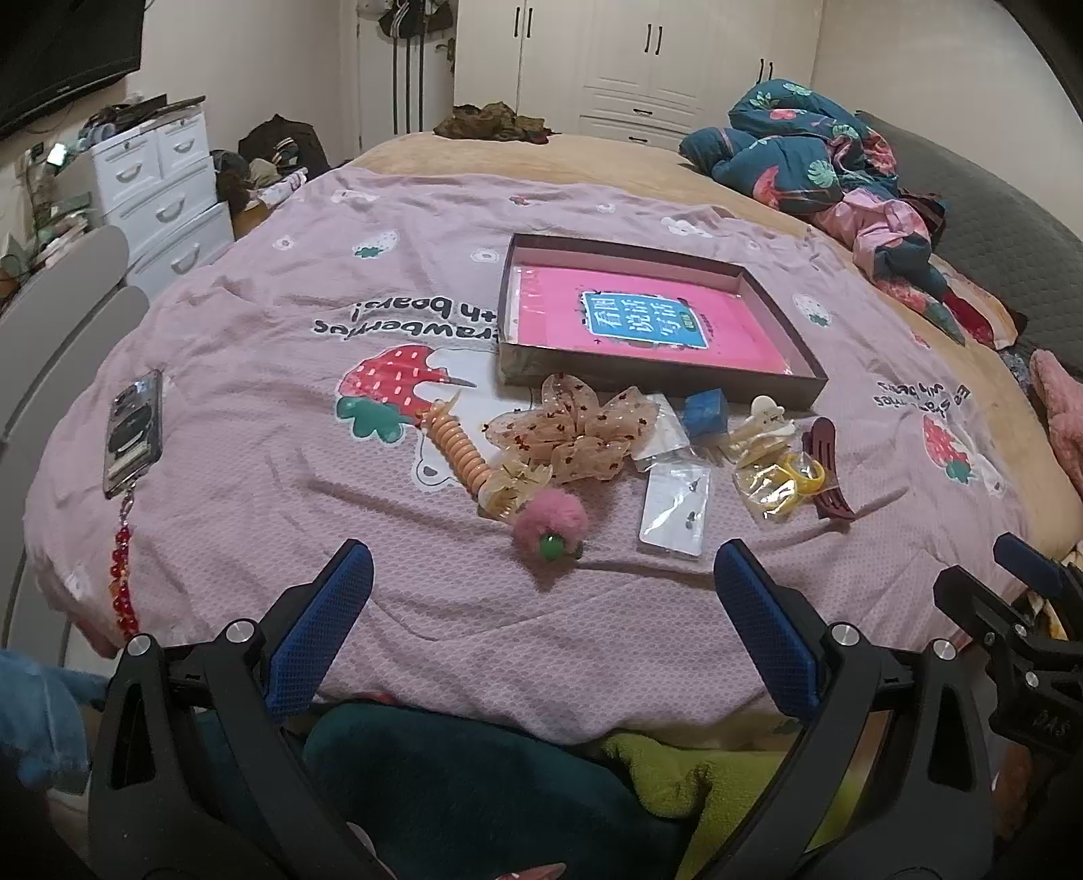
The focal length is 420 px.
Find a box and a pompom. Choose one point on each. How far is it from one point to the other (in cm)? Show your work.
Box: at (614, 316), depth ~ 40.2 cm
Pompom: at (554, 512), depth ~ 21.0 cm
Gap across the image ~ 17.0 cm
Depth gap = 40.2 - 21.0 = 19.2 cm
Straight-line distance = sqrt(gap across the image**2 + depth gap**2) = sqrt(17.0**2 + 19.2**2) = 25.6 cm
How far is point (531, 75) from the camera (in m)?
1.858
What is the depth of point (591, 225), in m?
0.554
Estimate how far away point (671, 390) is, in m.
0.326
